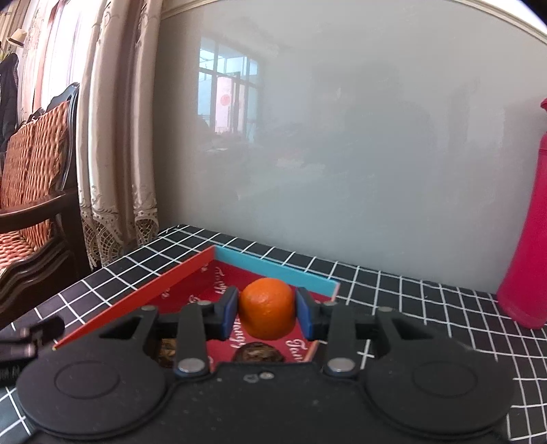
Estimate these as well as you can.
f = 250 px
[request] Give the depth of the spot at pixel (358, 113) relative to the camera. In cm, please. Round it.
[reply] Maybe 39 cm.
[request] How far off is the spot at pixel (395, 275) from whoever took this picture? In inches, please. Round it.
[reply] That's 16 in.
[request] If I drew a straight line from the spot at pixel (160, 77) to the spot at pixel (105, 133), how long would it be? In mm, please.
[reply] Looks like 207 mm.
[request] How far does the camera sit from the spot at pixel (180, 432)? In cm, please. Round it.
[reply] Looks like 3 cm.
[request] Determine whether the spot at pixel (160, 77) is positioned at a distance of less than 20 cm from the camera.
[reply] No.
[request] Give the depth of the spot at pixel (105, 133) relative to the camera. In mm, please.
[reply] It's 451 mm away.
